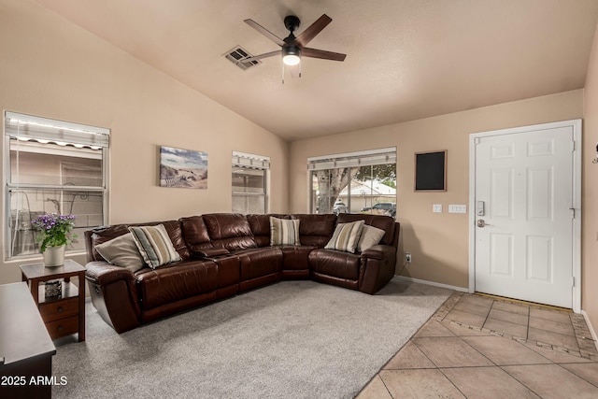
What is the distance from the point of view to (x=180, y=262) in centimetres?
323

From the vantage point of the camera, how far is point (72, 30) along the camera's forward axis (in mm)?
3078

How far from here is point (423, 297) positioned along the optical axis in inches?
137

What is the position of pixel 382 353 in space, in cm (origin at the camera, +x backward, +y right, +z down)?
(-219, 65, 120)

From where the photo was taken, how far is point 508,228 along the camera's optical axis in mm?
3434

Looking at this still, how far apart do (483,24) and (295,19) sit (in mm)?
1594

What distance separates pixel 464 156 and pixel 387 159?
109cm

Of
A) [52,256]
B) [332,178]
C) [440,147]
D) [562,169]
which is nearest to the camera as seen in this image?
[52,256]

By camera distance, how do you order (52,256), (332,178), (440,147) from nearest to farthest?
(52,256) → (440,147) → (332,178)

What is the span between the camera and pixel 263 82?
3729 mm

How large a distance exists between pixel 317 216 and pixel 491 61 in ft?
10.1

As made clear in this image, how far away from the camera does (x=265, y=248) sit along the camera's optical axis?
4191 millimetres

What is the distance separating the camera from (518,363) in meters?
2.08

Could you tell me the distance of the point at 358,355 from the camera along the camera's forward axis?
2.16 m

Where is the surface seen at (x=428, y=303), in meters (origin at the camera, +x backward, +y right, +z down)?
(-3.30, 1.51, 1.21)

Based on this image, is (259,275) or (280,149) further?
(280,149)

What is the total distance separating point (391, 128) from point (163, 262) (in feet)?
12.1

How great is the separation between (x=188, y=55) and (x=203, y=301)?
284 cm

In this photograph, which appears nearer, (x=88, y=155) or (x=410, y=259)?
(x=88, y=155)

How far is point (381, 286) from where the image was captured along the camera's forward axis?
3717 millimetres

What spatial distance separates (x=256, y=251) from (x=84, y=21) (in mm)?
3230

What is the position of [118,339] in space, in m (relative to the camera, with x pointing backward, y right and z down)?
(-2.37, -1.52, 1.18)
